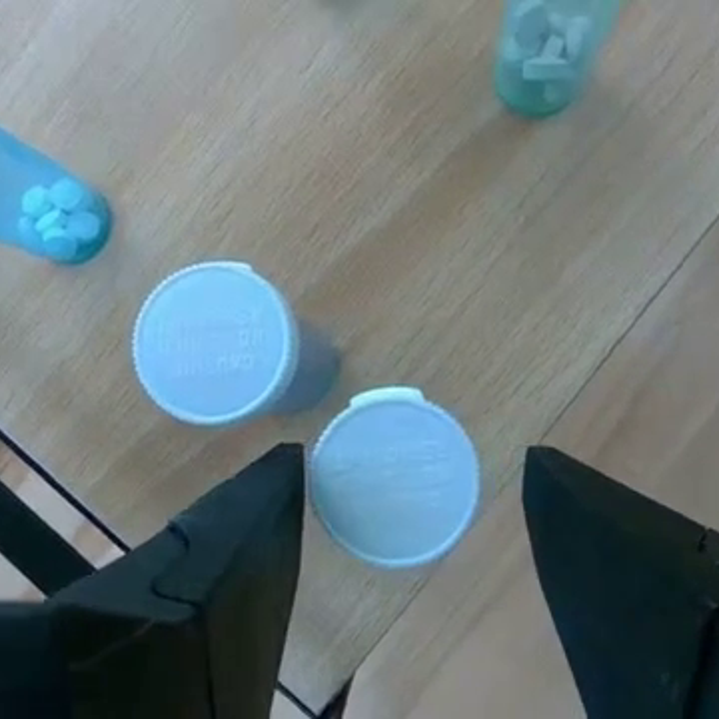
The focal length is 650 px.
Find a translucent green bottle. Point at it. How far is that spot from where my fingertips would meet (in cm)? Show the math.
Where the fingertips would meet: at (428, 478), depth ≈ 11.0 cm
Translucent green bottle: at (556, 30), depth ≈ 15.1 cm
Ahead = object depth - fingertip depth = 15.1 - 11.0 = 4.1 cm
Right of the fingertips ≈ 3.4 cm
Down from the fingertips ≈ -9.7 cm
Total distance = √(ahead² + right² + down²) = √(4.1² + 3.4² + (-9.7)²) = 11.1 cm
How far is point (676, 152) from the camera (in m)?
0.15
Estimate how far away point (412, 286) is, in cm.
15.9
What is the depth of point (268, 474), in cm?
9.0
